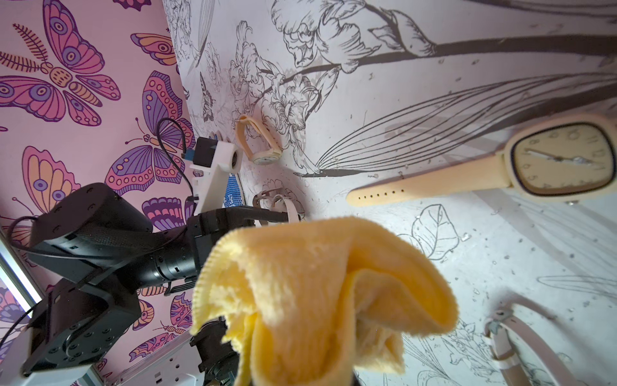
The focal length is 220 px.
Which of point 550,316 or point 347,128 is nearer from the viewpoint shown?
point 550,316

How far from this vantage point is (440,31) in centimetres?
11.6

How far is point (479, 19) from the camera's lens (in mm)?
104

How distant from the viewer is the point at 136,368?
2.189 feet

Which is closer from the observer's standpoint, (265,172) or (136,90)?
(265,172)

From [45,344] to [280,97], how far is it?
0.988ft

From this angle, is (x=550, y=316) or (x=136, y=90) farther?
(x=136, y=90)

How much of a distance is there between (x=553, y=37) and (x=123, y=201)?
30.6 centimetres

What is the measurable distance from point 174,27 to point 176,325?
80.3 cm

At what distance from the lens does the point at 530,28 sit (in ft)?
0.305

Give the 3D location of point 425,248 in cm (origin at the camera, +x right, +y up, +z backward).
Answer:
(9.0, -4.0, -15.9)

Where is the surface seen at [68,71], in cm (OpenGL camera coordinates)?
(-46.9, 21.9, -43.3)

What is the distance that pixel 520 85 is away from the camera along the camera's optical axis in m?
0.100

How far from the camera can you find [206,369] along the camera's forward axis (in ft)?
1.320

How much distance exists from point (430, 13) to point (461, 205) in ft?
0.337

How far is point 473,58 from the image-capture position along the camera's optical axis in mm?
109

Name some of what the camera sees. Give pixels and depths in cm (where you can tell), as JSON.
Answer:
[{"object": "squarish dial", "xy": [560, 160]}, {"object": "white straps", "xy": [280, 207], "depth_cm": 26.5}, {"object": "cloth", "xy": [321, 293]}]

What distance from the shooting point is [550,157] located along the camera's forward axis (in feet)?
0.311
